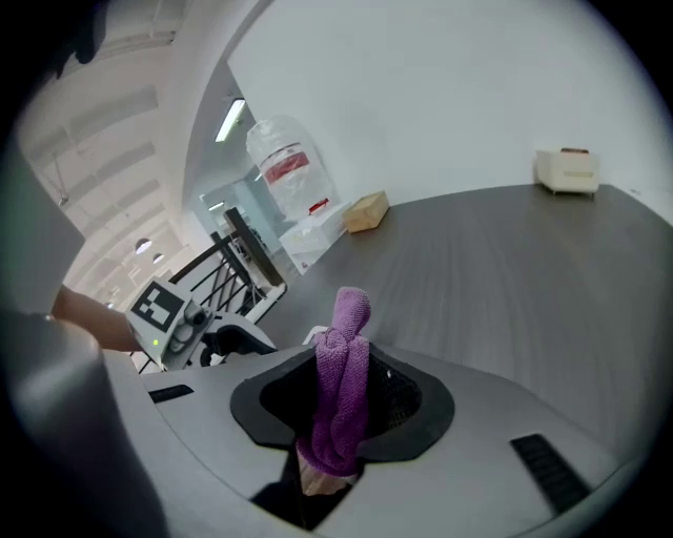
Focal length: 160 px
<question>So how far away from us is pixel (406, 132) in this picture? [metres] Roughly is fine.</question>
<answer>0.46</answer>
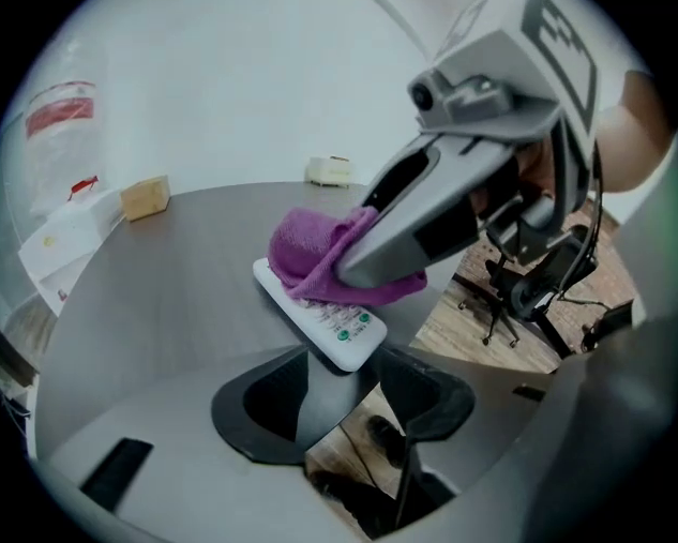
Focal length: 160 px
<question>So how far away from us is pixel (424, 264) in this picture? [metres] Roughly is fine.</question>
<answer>0.09</answer>
